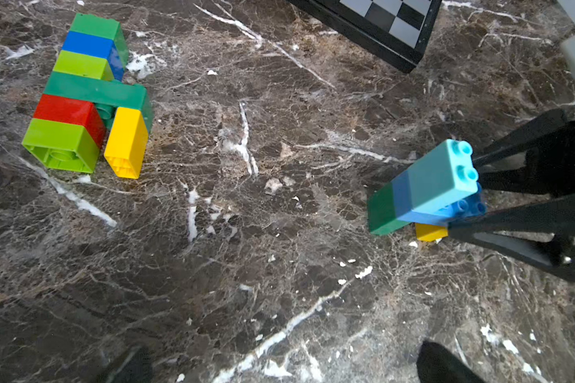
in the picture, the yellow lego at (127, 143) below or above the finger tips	Above.
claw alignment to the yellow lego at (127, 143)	10.6 centimeters to the left, then 3.4 centimeters up.
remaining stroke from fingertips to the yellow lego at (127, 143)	12.5 centimeters.
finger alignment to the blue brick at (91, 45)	14.4 centimeters to the left, then 9.0 centimeters up.
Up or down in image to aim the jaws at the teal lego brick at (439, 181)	Up.
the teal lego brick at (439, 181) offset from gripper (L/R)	10.0 centimeters to the right.
